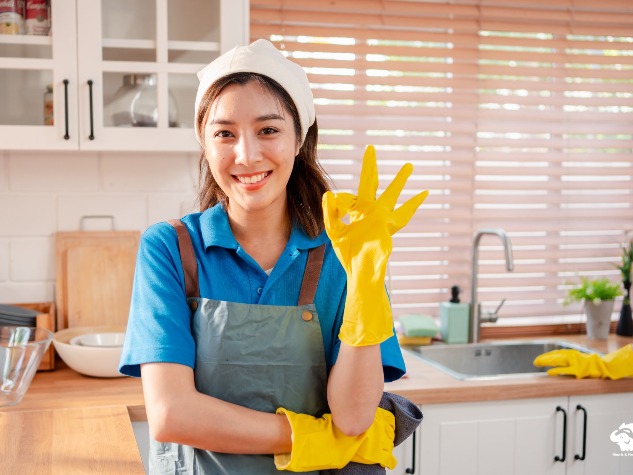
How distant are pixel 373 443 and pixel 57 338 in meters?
1.13

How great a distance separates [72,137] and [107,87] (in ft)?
0.57

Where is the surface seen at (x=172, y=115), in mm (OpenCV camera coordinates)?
(-428, -361, 1874)

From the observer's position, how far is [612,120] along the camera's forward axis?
258 cm

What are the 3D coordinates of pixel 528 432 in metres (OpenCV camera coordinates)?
(0.63, 0.58, 1.89)

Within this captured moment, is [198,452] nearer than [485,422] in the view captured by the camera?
Yes

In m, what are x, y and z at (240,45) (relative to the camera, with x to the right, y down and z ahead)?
(-0.23, -0.58, 1.90)

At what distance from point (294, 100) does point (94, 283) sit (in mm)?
1170

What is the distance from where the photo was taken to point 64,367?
194 centimetres

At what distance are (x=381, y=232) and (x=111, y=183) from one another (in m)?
1.29

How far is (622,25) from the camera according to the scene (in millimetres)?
2561

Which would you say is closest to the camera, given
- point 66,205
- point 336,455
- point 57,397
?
point 336,455

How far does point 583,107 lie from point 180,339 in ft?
6.92

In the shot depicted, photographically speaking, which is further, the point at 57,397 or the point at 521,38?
the point at 521,38

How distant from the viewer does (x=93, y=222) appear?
211cm

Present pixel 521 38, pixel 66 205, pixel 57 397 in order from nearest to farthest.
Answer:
pixel 57 397
pixel 66 205
pixel 521 38

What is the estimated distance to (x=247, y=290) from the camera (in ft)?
4.03

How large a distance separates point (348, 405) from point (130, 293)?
4.00ft

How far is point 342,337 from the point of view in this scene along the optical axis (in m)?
1.10

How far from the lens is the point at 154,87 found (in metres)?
1.85

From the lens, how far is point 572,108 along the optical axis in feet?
8.44

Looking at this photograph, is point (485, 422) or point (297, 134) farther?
point (485, 422)

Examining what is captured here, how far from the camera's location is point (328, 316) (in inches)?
48.2
